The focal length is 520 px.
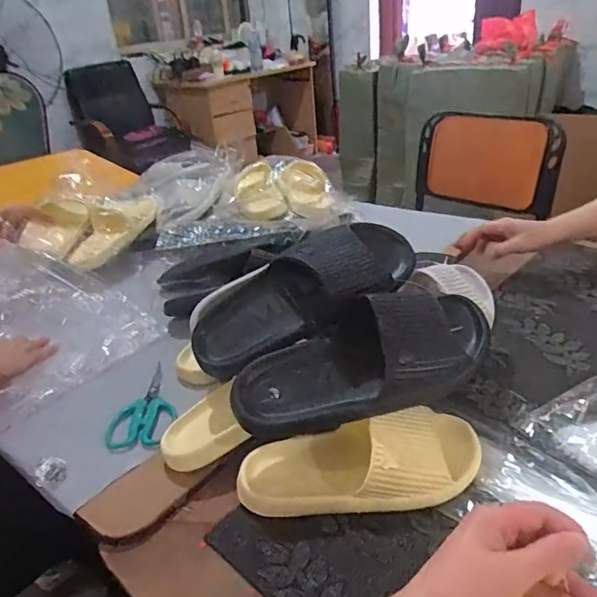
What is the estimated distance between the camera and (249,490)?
54.0cm

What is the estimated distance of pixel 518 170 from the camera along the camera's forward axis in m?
1.725

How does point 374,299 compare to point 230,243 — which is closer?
point 374,299

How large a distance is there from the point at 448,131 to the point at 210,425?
4.775 ft

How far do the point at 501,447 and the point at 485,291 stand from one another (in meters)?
0.221

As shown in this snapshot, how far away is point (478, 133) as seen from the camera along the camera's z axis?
1705mm

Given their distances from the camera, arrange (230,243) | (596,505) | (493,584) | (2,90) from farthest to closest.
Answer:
(2,90) > (230,243) > (596,505) > (493,584)

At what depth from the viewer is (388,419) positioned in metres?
0.533

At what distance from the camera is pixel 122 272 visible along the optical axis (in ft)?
3.344

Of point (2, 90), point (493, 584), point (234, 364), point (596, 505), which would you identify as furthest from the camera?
point (2, 90)

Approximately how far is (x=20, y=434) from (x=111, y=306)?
0.935 feet

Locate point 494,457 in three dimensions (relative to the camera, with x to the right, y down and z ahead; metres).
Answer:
(0.209, 0.169, 0.552)

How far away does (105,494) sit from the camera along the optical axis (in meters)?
0.557

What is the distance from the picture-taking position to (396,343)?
1.733 ft

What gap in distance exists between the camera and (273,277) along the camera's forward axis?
61.6 centimetres

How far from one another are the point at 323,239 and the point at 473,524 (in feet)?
1.092

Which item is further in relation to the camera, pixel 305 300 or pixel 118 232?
pixel 118 232

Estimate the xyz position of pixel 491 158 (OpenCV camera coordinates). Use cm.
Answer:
(64.2, -46.5, 172.9)

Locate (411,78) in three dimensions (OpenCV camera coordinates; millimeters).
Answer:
(580, -1124, 2656)

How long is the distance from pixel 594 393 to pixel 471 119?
1.296 m

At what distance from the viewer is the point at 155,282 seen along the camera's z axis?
0.934 m

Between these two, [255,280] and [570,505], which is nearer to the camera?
[570,505]

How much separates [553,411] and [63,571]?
3.472 ft
